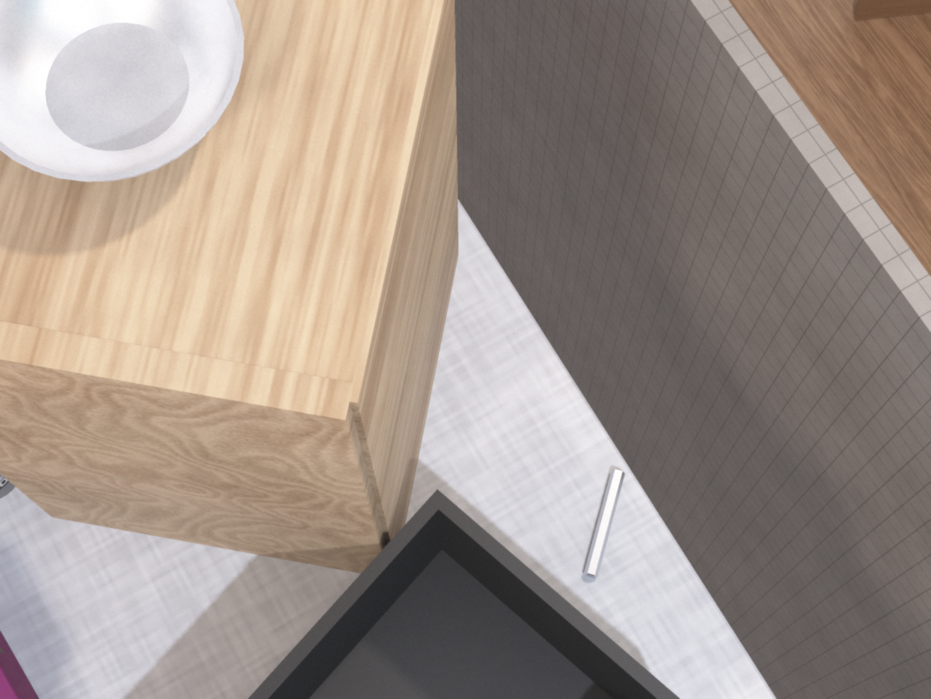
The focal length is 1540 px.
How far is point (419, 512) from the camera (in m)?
0.878
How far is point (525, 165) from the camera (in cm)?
149.7
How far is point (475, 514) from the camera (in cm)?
100.0
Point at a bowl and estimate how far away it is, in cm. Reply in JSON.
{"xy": [113, 82], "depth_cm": 68.4}
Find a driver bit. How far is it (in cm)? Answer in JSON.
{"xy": [604, 523], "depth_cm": 99.0}
